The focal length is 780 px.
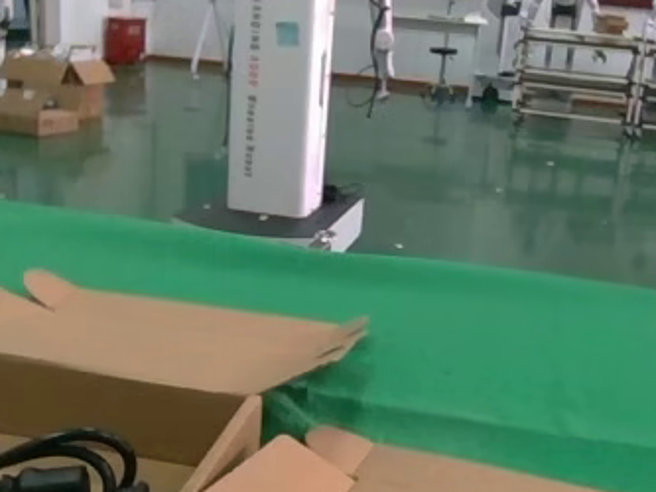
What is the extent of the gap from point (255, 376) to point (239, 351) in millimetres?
79

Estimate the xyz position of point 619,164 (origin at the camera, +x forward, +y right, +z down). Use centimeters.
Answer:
(472.2, 184.7, -51.7)

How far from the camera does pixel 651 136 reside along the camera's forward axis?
18.123 ft

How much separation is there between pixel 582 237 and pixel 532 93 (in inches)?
106.21

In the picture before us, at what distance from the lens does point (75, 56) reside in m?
5.467

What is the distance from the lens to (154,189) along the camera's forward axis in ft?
12.499

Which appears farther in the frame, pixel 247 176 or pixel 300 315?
pixel 247 176

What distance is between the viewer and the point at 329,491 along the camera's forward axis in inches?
16.95

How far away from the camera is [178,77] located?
6.606 meters

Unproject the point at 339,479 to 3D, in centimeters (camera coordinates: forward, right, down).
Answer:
(44.6, 0.8, 13.3)

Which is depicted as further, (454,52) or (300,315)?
(454,52)

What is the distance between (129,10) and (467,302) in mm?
6687

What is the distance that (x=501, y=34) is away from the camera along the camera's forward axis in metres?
5.898

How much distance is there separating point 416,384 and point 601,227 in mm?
3274

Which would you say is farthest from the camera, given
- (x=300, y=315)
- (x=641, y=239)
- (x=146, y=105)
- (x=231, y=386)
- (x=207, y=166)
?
(x=146, y=105)

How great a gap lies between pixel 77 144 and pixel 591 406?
4.364 meters

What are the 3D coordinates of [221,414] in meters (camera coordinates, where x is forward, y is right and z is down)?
(0.469, -0.062, 0.100)

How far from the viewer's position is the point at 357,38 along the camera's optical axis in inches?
237.58

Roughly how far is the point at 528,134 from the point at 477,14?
1.354 metres

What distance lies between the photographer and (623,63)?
561.0 centimetres

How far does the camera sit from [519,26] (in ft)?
19.308

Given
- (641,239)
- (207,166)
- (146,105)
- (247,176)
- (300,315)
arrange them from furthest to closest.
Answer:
(146,105)
(207,166)
(641,239)
(247,176)
(300,315)

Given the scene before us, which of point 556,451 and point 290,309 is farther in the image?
point 290,309
